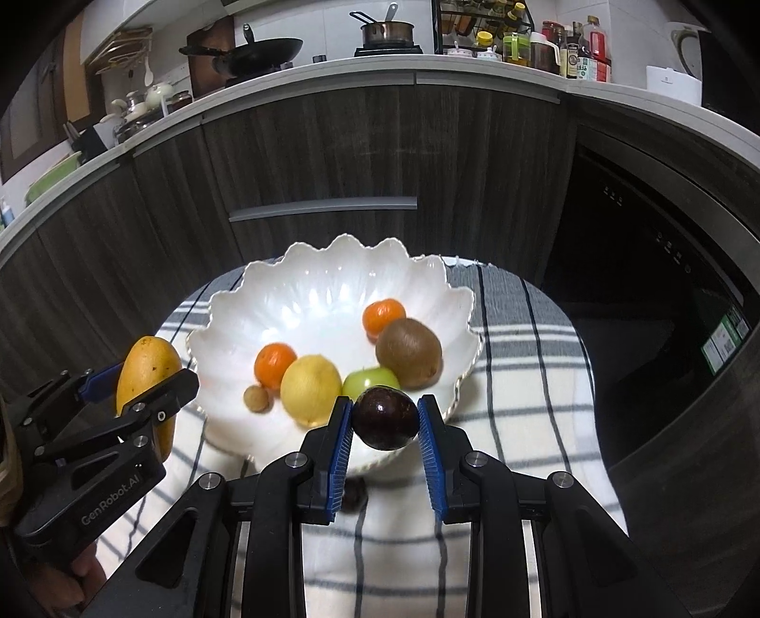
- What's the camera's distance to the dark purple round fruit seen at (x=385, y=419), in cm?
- 10 cm
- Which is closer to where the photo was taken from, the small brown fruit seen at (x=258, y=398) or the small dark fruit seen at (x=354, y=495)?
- the small dark fruit
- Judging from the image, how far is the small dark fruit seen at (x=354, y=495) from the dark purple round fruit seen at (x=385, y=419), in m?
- 0.13 m
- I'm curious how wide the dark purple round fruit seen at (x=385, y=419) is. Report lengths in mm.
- 25 mm
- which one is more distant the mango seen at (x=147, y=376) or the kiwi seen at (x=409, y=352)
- the kiwi
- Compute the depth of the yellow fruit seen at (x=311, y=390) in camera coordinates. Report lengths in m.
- 0.22 m
